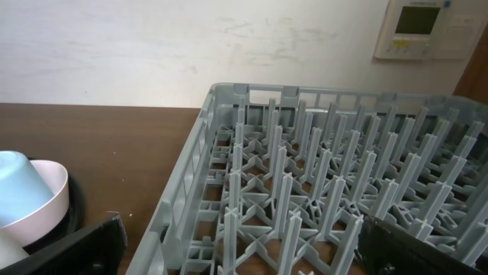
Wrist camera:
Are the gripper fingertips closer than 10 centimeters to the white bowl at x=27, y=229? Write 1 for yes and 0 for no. 0
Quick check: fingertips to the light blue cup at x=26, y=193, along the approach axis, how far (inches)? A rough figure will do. About 5 inches.
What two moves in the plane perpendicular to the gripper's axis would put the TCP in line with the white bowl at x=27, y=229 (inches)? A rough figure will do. 9 inches to the left, 5 inches down.
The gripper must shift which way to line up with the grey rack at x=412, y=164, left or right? Right.
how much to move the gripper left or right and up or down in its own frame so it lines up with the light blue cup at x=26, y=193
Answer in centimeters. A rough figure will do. 23 centimeters to the left, 9 centimeters down.
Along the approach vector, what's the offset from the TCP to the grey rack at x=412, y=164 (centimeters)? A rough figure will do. About 20 centimeters.
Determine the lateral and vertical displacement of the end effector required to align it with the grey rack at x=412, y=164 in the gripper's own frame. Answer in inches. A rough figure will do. 9 inches to the right, 4 inches down.
